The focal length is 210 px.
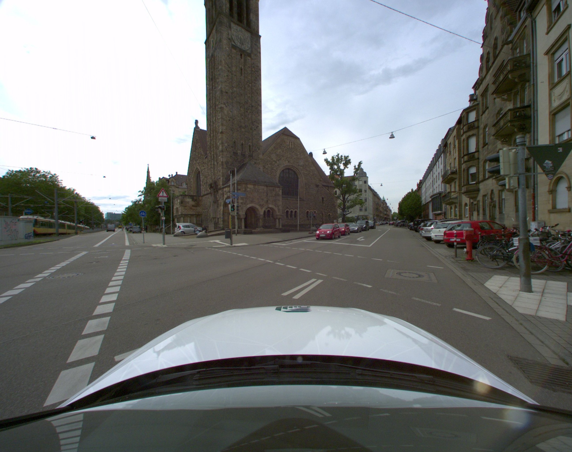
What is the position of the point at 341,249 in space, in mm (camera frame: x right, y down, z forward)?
(2990, 1403, 12430)

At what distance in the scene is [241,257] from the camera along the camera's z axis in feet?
33.4

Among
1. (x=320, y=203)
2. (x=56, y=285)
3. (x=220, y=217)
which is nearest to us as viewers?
(x=56, y=285)

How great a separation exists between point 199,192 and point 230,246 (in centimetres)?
3125

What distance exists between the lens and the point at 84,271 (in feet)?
23.3

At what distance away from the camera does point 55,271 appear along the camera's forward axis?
717cm

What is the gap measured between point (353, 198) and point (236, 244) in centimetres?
5943

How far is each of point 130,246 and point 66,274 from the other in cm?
1133

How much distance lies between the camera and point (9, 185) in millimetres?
63247

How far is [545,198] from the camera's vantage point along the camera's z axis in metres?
13.4

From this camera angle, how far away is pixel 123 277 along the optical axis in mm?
6254

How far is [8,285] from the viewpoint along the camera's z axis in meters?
5.53

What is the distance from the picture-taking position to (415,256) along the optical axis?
31.5 feet

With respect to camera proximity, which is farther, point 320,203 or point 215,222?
point 320,203

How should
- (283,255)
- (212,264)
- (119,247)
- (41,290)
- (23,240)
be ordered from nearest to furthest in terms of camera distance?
(41,290), (212,264), (283,255), (119,247), (23,240)

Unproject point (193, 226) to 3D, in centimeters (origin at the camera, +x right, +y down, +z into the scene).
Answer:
(-1425, 21, 3160)

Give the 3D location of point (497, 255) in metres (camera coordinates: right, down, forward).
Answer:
(6.32, 0.93, 6.53)

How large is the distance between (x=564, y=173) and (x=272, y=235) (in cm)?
2172

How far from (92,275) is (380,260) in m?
9.77

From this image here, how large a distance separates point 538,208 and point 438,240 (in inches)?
263

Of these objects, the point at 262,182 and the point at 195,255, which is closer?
the point at 195,255

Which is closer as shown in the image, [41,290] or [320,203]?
[41,290]

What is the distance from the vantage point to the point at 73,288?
16.8 ft
